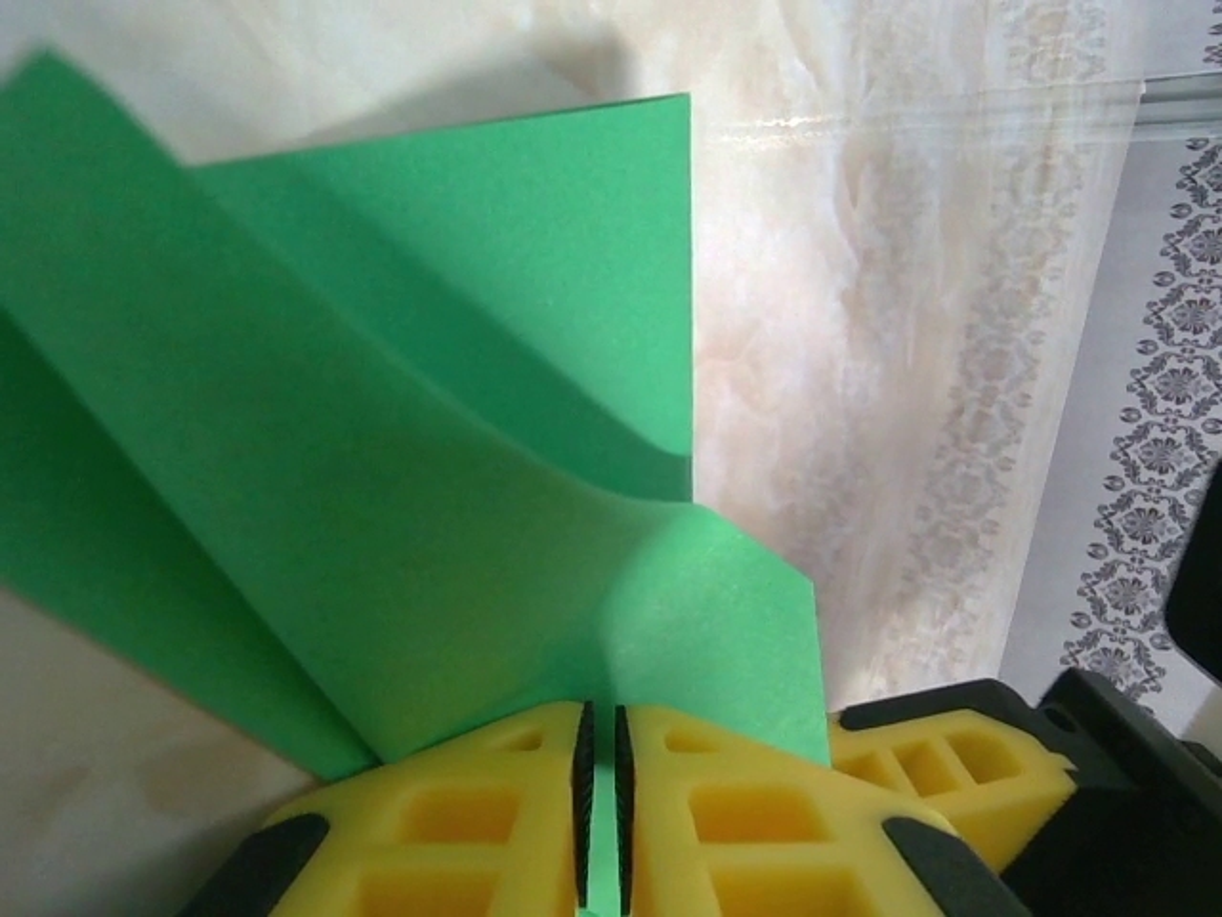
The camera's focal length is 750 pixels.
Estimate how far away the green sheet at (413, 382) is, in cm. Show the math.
Actual size ≈ 5.8 cm
Opposite edges: (413, 138), (413, 749)
Size in pixels = 749 - 138 = 611 px
Distance = focal length × actual size / size in pixels = 750 × 5.8 / 611 = 7.1 cm
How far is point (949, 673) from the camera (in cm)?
37.5
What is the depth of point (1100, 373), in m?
0.640
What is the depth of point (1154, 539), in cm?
60.1
